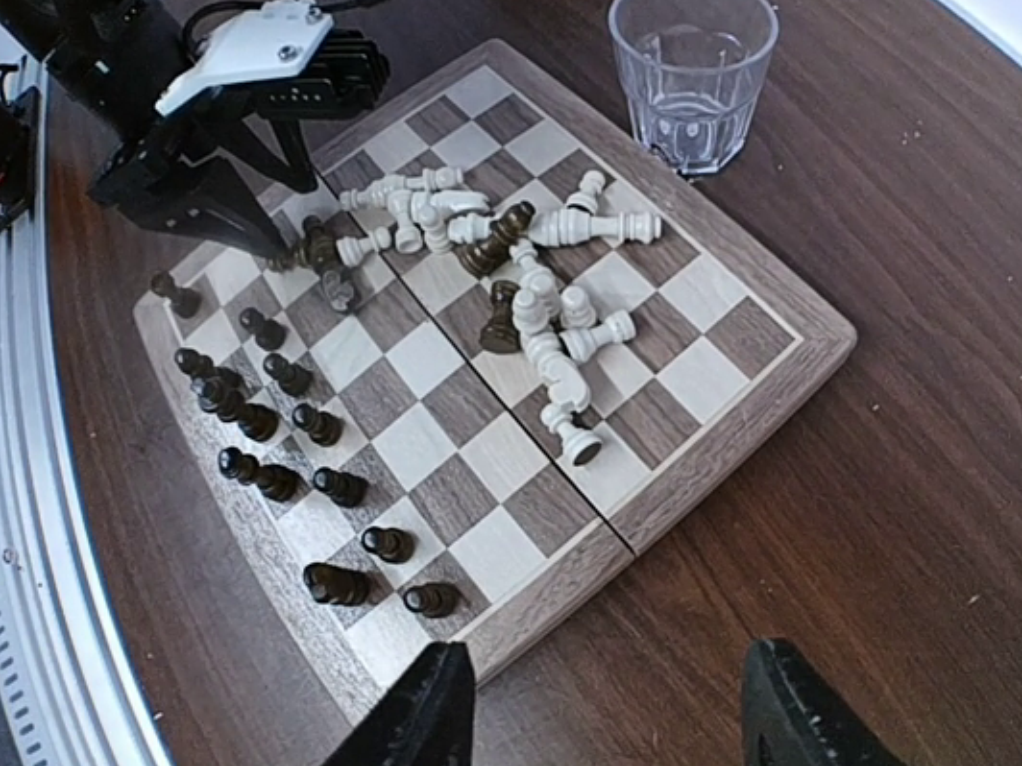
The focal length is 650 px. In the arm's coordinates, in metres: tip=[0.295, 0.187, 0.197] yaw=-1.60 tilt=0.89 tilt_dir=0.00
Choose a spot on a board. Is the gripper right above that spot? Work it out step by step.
Board: at (525, 528)
Where the gripper would land: (627, 650)
Gap right in the image ≈ -0.041 m
Gap up in the image ≈ 0.052 m
Image right, in the arm's axes = (cos(yaw), sin(yaw)) = (cos(-1.60), sin(-1.60)) = (-0.029, -1.000)
Image up, in the arm's axes = (-sin(yaw), cos(yaw)) = (1.000, -0.029)
Move = gap right · image right + gap up · image up = -0.041 · (-0.029, -1.000) + 0.052 · (1.000, -0.029) = (0.053, 0.039) m
New position = tip + move = (0.295, 0.187) + (0.053, 0.039) = (0.348, 0.226) m
Length of the move = √(0.053² + 0.039²) = 0.066 m
Lined up (within 0.02 m)? 0.066 ≥ 0.02, so no
